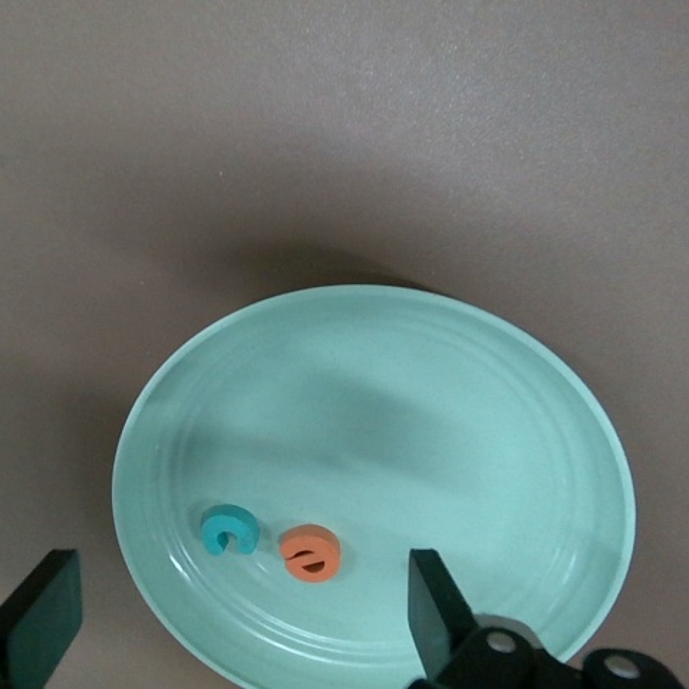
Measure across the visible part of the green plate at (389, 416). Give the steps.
Physical span ≈ 19.1 cm
Edge pixels: (114, 487), (630, 487)
Span in pixels = 630 - 114 = 516 px
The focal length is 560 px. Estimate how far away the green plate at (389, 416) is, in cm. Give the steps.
Depth = focal length × physical span / span in pixels = 560 × 19.1 / 516 = 20.7 cm
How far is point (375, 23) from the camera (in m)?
0.181
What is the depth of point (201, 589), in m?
0.251
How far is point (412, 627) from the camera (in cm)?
14.4
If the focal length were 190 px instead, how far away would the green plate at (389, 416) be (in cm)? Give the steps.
Depth = focal length × physical span / span in pixels = 190 × 19.1 / 516 = 7.0 cm
